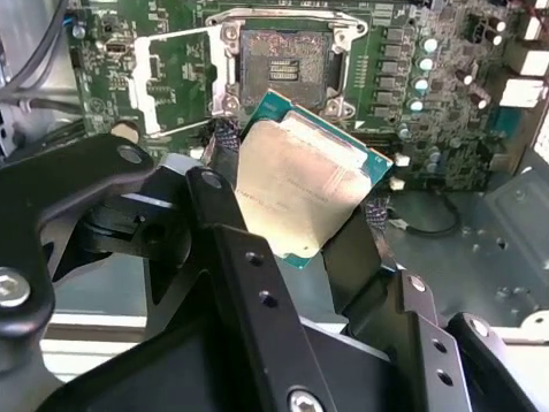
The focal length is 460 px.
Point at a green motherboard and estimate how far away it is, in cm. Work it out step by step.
Pixel: (382, 39)
Endpoints: (75, 67), (502, 67)
Span in pixels = 502 − 75 = 427 px
Physical span ≈ 28.4 cm
Distance from the camera = focal length × physical span / span in pixels = 460 × 28.4 / 427 = 30.6 cm
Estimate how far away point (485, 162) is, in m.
0.326
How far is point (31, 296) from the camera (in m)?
0.062
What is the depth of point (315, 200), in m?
0.147
